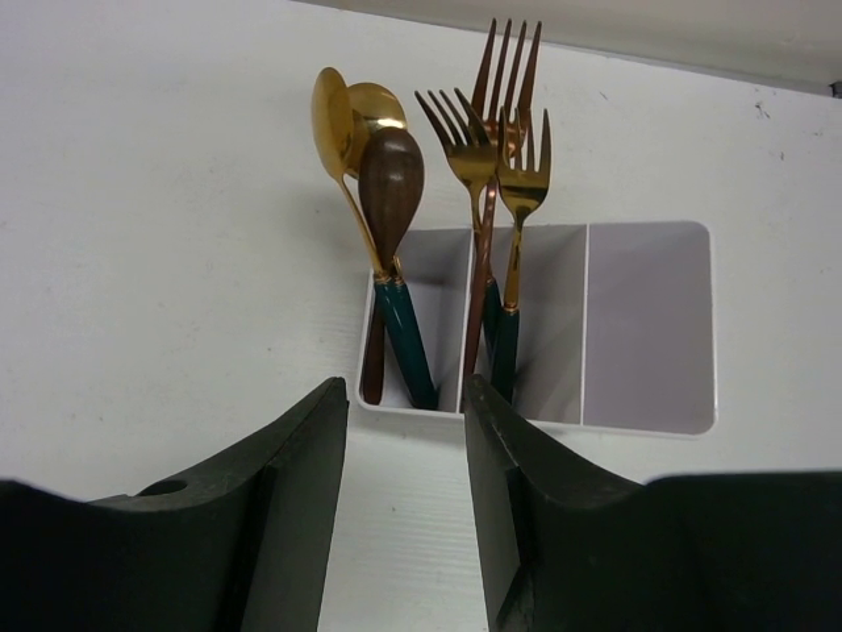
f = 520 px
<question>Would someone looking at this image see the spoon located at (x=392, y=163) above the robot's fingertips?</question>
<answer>Yes.</answer>
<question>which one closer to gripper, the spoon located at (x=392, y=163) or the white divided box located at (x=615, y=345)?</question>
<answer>Pretty sure it's the spoon.</answer>
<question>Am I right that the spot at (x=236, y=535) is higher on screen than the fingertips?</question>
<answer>No.</answer>
